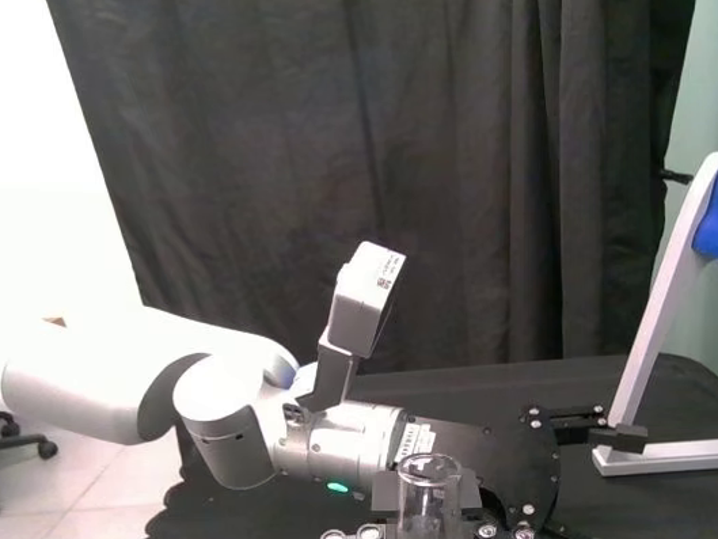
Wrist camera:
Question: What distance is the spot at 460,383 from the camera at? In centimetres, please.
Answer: Somewhere near 65.1 centimetres.

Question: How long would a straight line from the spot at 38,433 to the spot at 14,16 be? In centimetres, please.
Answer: Straight line: 150.0 centimetres.

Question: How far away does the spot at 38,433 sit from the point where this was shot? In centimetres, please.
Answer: It's roughly 202.9 centimetres from the lens.

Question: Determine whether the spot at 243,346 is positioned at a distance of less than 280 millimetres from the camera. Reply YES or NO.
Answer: NO.

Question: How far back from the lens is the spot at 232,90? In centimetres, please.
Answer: The spot at 232,90 sits about 118.9 centimetres away.

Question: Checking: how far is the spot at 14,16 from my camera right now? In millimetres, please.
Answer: Looks like 1992 millimetres.

